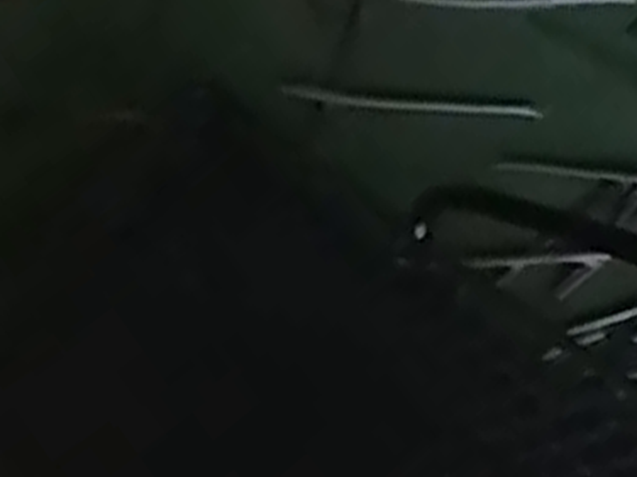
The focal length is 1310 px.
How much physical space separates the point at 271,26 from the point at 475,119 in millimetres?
92

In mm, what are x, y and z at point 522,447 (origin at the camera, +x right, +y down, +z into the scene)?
(73, 75, 466)

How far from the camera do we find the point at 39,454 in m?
0.478

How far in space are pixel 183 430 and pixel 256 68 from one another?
149mm

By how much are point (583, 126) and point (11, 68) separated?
22.8cm

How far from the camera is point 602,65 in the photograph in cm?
53.4

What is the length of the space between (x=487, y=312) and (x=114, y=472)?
0.147 metres

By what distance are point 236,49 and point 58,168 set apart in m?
0.086

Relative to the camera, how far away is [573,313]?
483 mm

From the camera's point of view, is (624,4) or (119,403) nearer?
(119,403)

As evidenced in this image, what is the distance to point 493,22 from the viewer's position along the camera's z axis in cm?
54.6

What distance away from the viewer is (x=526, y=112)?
0.524 metres

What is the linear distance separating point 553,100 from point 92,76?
185 millimetres

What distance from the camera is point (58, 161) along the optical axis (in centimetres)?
53.5

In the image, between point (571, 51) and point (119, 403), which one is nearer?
point (119, 403)

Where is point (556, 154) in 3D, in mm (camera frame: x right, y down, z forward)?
(94, -33, 513)

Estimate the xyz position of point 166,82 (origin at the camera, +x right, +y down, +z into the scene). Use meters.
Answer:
(-0.060, -0.062, 0.527)

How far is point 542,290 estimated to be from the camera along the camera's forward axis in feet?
1.593

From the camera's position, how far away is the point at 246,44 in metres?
0.535

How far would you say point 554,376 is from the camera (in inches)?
18.67
